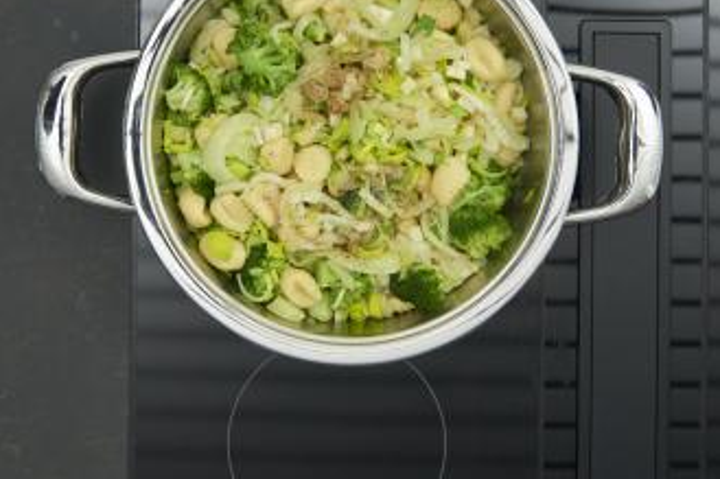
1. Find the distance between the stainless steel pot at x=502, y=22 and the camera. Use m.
0.917
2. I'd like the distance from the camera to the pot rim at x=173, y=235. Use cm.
89.2
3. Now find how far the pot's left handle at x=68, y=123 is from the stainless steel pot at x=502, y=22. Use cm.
26.4
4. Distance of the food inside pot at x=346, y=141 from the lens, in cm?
92.1
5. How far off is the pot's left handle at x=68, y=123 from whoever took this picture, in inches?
35.7
